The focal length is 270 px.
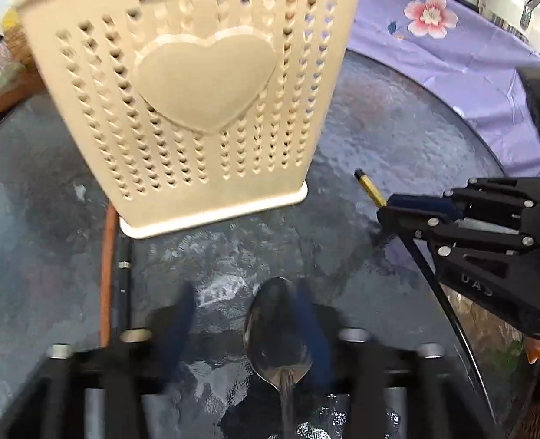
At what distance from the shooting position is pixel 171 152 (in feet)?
0.40

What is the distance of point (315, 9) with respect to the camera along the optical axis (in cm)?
8.1

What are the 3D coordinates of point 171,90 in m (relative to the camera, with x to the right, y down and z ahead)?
(-0.038, -0.052, 0.092)

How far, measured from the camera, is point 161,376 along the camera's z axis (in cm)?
6.0

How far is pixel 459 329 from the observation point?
0.13 meters

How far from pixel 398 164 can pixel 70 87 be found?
259mm

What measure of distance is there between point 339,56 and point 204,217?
12.4cm

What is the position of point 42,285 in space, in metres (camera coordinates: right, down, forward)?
(-0.157, 0.047, 0.131)

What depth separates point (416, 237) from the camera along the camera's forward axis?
0.15 m

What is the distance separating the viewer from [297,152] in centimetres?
15.2

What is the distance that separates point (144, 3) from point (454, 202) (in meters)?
0.20

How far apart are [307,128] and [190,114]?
0.06m

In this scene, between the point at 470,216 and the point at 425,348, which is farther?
the point at 470,216

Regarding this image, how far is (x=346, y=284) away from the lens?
0.16 metres

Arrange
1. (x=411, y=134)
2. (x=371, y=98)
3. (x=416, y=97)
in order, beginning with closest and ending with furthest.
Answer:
(x=411, y=134)
(x=371, y=98)
(x=416, y=97)

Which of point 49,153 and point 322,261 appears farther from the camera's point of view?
point 49,153

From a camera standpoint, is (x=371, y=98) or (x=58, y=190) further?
(x=371, y=98)

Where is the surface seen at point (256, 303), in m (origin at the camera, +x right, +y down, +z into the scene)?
(-0.007, 0.048, 0.146)

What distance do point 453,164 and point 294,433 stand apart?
0.991 ft

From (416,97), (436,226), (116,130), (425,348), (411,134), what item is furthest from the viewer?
(416,97)

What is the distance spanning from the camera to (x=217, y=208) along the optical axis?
169 millimetres

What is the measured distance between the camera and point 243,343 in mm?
133

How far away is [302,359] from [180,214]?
0.373ft
